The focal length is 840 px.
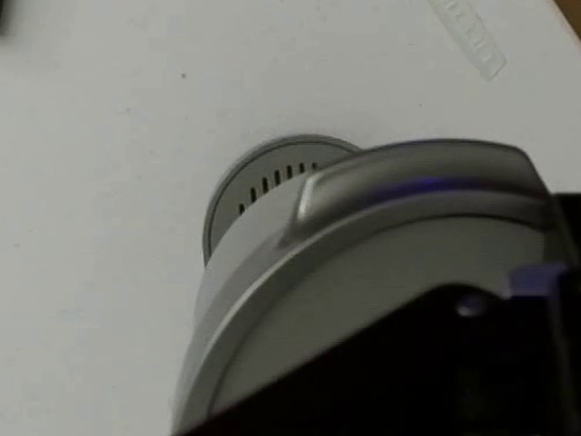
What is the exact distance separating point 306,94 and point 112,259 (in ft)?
0.449

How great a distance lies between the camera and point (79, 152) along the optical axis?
0.471 m

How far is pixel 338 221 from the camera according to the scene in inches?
7.00

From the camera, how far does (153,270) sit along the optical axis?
1.591 feet

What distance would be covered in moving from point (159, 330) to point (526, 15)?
0.274 m

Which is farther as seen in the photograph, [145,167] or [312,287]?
[145,167]

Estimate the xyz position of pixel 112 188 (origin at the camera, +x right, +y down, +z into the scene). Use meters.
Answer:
(-0.093, -0.017, 0.475)

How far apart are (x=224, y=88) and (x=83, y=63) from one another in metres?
0.072

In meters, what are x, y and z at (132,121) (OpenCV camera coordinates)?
(-0.082, -0.052, 0.469)

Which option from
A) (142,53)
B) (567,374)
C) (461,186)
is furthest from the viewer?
(142,53)

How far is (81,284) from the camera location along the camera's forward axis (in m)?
0.484

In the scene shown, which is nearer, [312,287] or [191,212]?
[312,287]

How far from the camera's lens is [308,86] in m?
0.470

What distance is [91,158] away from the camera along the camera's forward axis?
1.547ft

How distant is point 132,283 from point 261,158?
98 millimetres

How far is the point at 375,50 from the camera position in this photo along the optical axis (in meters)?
0.469

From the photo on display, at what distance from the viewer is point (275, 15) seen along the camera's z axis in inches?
18.19
